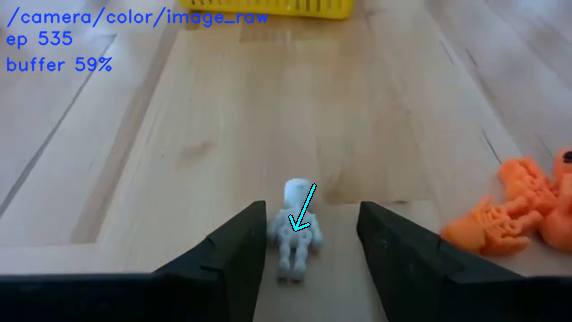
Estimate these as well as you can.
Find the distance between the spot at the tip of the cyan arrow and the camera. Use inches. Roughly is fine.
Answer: 4 inches.
